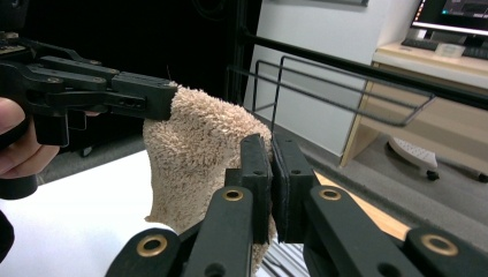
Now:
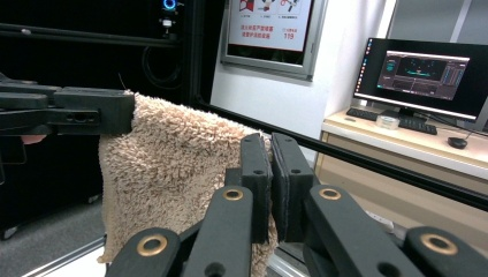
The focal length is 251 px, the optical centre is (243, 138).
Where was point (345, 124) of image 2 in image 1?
[400, 52]
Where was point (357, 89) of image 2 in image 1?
[416, 17]
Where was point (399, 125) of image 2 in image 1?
[464, 53]
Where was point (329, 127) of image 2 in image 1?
[381, 57]
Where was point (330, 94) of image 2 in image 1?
[387, 19]
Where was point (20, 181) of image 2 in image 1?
hidden
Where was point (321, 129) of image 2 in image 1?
[372, 59]
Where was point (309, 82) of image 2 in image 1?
[363, 7]
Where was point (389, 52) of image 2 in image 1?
out of view
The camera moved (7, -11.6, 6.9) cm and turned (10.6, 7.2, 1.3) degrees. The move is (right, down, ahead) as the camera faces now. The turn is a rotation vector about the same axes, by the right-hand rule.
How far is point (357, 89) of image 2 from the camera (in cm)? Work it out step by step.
Match in image 1: (416, 17)
Lens distortion: small
With the camera's turn undone = (416, 17) rotated by (-10.6, -7.2, -1.3) degrees = (362, 73)
Disparity in y = 73 - 89 = -16 px
Pixels from centre = 73 - 138 = -65 px
Depth = (focal length * move down - pixels from centre * move ahead) / disparity = (251 * (-11.6) - (-65) * 6.9) / (-16) = (-2911.6 - (-448.5)) / (-16) = -2463.1 / (-16) = 153.9 cm
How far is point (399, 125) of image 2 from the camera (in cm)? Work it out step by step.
Match in image 1: (464, 53)
Lens distortion: small
With the camera's turn undone = (464, 53) rotated by (-10.6, -7.2, -1.3) degrees = (405, 104)
Disparity in y = 104 - 125 = -21 px
Pixels from centre = 104 - 138 = -34 px
Depth = (focal length * move down - pixels from centre * move ahead) / disparity = (251 * (-11.6) - (-34) * 6.9) / (-21) = (-2911.6 - (-234.6)) / (-21) = -2677 / (-21) = 127.5 cm
